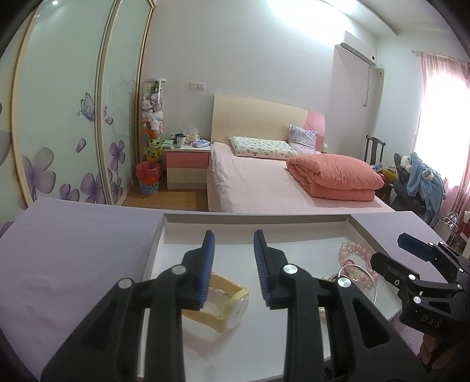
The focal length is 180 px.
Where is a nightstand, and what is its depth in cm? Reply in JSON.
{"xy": [186, 163], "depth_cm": 175.5}
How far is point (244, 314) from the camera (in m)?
0.151
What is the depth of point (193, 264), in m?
0.083
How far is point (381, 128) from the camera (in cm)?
207.2
